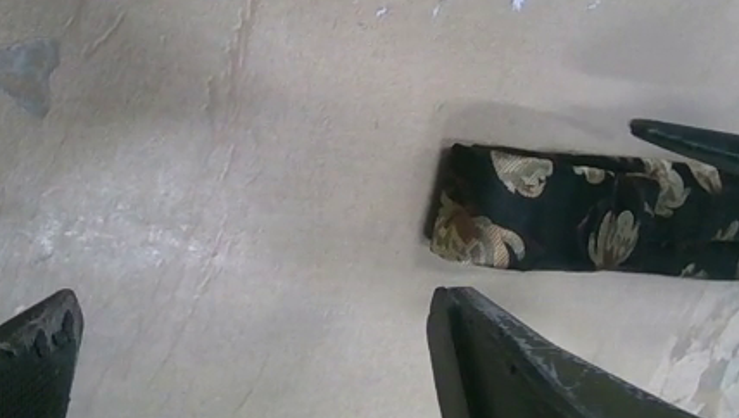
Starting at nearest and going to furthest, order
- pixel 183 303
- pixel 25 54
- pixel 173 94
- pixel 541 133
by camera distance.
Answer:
pixel 25 54 < pixel 173 94 < pixel 183 303 < pixel 541 133

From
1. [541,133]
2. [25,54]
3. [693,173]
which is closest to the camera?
[25,54]

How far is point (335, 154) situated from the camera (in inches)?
8.46

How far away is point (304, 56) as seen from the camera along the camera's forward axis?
0.198 meters

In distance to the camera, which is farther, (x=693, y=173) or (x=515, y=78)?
(x=693, y=173)

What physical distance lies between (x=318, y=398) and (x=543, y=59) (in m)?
0.134

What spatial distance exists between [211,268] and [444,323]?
0.078 meters

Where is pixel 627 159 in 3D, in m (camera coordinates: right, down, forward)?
(0.092, -0.018, 0.274)

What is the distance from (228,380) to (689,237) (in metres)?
0.199

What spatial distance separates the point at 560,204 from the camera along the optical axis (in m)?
0.227

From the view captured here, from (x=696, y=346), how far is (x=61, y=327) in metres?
0.339

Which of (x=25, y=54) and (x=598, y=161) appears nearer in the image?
(x=25, y=54)

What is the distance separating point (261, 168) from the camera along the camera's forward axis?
0.201m

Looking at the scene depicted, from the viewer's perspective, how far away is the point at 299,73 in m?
0.198

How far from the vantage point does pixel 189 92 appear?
0.182 metres

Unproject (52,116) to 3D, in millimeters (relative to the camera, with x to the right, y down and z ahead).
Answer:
(-73, -21, 164)

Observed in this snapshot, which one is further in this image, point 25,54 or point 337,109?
point 337,109

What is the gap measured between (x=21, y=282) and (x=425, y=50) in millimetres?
129

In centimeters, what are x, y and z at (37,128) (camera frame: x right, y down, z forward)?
(-7.6, -1.8, 16.3)

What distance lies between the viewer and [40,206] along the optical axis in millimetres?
169

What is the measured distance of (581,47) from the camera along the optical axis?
0.859ft

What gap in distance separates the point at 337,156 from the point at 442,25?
0.051m

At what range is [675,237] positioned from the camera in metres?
0.308
